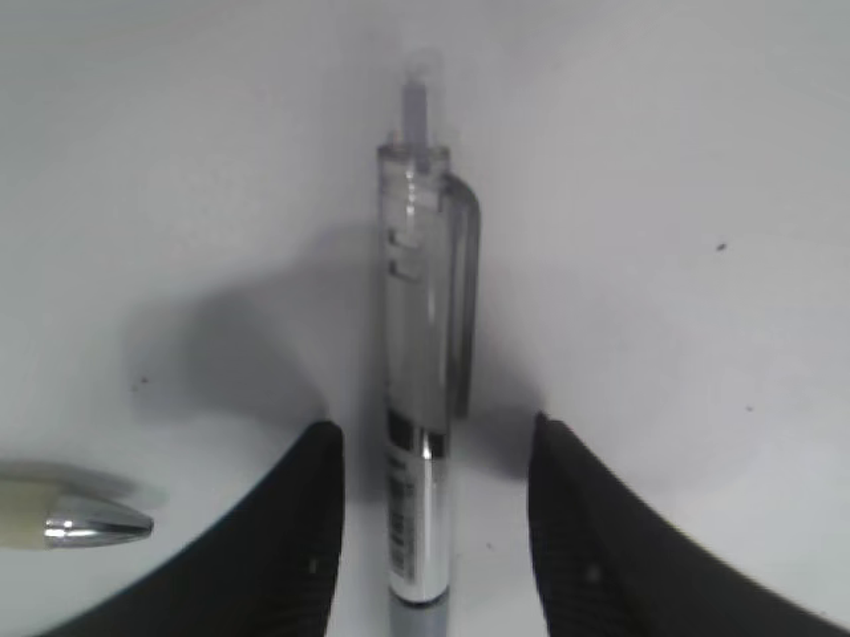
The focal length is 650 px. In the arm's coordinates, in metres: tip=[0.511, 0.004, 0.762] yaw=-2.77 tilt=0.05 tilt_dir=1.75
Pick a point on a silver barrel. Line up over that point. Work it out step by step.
Silver barrel: at (423, 398)
Spot straight below the gripper: (438, 467)
Error right in the image ≈ -0.004 m
Error up in the image ≈ 0.019 m
Image right, in the arm's axes = (cos(yaw), sin(yaw)) = (cos(-2.77), sin(-2.77)) = (-0.932, -0.363)
Image up, in the arm's axes = (-sin(yaw), cos(yaw)) = (0.363, -0.932)
Move = error right × image right + error up × image up = -0.004 × (-0.932, -0.363) + 0.019 × (0.363, -0.932) = (0.011, -0.016) m
New position = tip + move = (0.511, 0.004) + (0.011, -0.016) = (0.522, -0.012) m
Distance to move = √(0.011² + (-0.016)²) = 0.019 m
Lined up to begin with (within 0.02 m)? 0.019 < 0.02, so yes
